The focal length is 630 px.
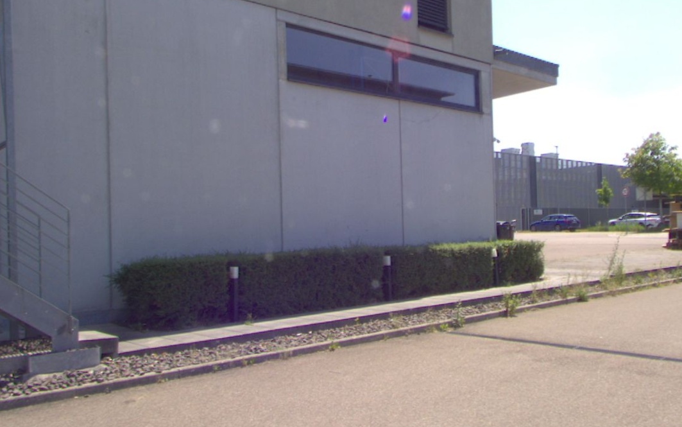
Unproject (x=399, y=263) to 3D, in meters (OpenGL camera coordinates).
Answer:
(1.00, -0.82, -10.65)

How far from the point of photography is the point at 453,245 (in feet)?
38.1

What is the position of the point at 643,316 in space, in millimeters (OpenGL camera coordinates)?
(4586, -1507, -9401)

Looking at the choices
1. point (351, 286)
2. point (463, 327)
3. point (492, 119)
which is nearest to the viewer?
point (463, 327)

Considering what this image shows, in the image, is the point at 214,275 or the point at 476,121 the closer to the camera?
the point at 214,275

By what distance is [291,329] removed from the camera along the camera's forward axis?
7963 millimetres

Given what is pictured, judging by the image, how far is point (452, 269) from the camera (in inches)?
452

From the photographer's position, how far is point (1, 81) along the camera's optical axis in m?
7.65

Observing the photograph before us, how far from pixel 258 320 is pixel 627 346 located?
4685 mm

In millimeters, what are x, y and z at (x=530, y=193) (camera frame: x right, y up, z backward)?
(23520, 2336, -77558)

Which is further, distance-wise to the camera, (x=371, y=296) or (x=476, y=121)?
(x=476, y=121)

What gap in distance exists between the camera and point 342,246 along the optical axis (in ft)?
37.5

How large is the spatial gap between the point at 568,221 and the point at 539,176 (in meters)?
28.9

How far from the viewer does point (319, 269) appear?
9537mm

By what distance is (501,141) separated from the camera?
571 inches

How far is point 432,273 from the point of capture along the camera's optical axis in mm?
11141

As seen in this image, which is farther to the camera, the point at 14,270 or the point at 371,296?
the point at 371,296

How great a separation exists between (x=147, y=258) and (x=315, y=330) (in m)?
2.76

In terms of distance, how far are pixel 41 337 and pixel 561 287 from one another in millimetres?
9024

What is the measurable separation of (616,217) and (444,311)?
190ft

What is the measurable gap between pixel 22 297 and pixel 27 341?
0.78 metres

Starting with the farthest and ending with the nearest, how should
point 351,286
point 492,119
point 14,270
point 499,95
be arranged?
point 499,95, point 492,119, point 351,286, point 14,270

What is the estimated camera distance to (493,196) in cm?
1437
